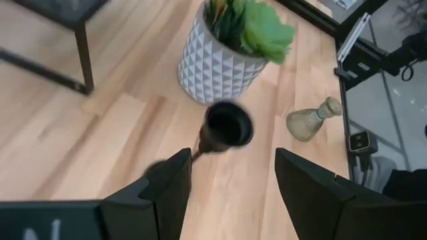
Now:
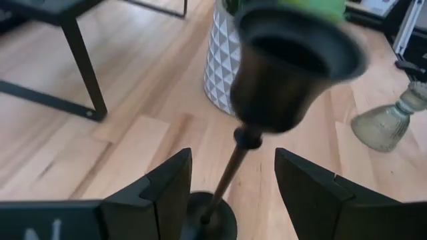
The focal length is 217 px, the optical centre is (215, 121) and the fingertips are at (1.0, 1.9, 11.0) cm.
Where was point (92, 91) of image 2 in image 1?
[86, 73]
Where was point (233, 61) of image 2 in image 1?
[204, 65]
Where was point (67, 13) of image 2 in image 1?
[81, 19]
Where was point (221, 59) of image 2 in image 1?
[195, 60]
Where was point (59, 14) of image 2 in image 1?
[76, 21]
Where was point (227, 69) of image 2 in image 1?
[199, 69]
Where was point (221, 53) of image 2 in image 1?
[196, 55]
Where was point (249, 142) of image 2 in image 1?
[206, 149]
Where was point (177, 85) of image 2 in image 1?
[154, 68]
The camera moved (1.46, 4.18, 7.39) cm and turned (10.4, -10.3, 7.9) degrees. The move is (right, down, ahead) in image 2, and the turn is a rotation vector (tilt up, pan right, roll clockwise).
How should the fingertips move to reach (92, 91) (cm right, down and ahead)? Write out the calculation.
Same point in image 1: (86, 73)
Lens distortion: small
With the camera's turn undone = (86, 73) rotated by (-10.4, 10.3, -7.9) degrees = (133, 129)
Disparity in x = 133 - 92 = 41 px
Pixels from centre = 133 - 215 = -82 px
Depth = (focal length × move right - pixels from centre × move ahead) / disparity = (217 × 1.46 - (-82) × 7.39) / 41 = (316.82 - (-605.98)) / 41 = 922.8 / 41 = 22.5 cm
Right of the camera ≈ -12.9 cm
Down from the camera ≈ -3.2 cm
From the fingertips = (right, down, depth) - fingertips = (-12.9, -3.2, 22.5) - (1.0, 1.9, 11.0) = (-13.9, -5.1, 11.5) cm
If I closed now, would that point be between the fingertips? no
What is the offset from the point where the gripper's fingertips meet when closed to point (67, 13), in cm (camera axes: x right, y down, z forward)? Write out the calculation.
Same point in image 1: (81, 19)
Lens distortion: small
With the camera's turn undone = (81, 19) rotated by (-10.4, 10.3, -7.9) degrees = (127, 84)
Disparity in y = 84 - 13 = 71 px
Pixels from centre = 84 - 121 = -37 px
Depth = (focal length × move down - pixels from centre × move ahead) / disparity = (217 × 4.18 - (-37) × 7.39) / 71 = (907.06 - (-273.43)) / 71 = 1180.49 / 71 = 16.6 cm
Right of the camera ≈ -11.5 cm
Down from the camera ≈ -8.5 cm
From the fingertips = (right, down, depth) - fingertips = (-11.5, -8.5, 16.6) - (1.0, 1.9, 11.0) = (-12.5, -10.4, 5.6) cm
If I closed now, would that point be between the fingertips? no
